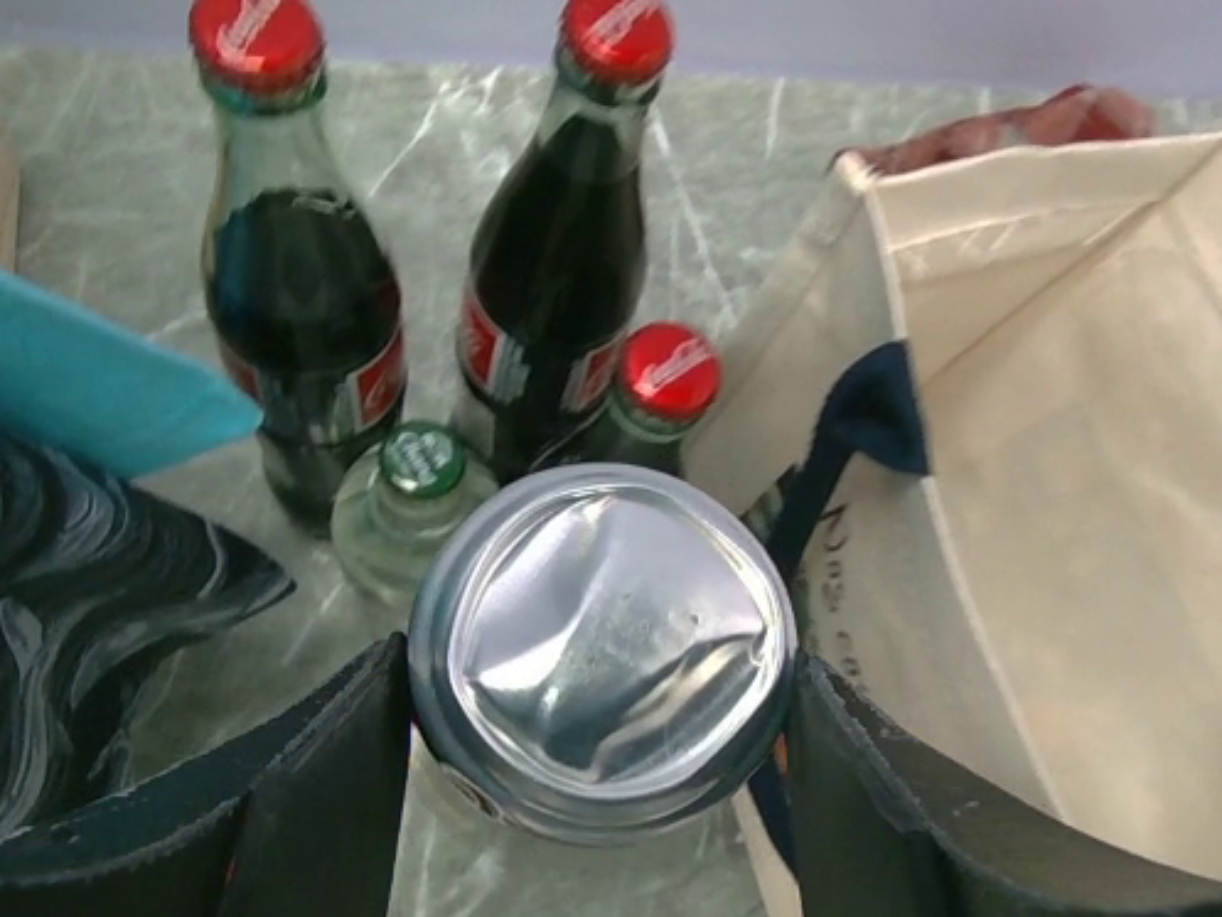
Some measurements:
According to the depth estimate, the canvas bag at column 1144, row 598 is 38.9 centimeters from the camera.
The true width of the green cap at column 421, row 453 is 2.6 centimeters.
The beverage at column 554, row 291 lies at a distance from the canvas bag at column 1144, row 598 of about 26.6 centimeters.
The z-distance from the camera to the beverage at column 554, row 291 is 30.6 centimeters.
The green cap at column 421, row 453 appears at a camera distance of 30.8 centimeters.
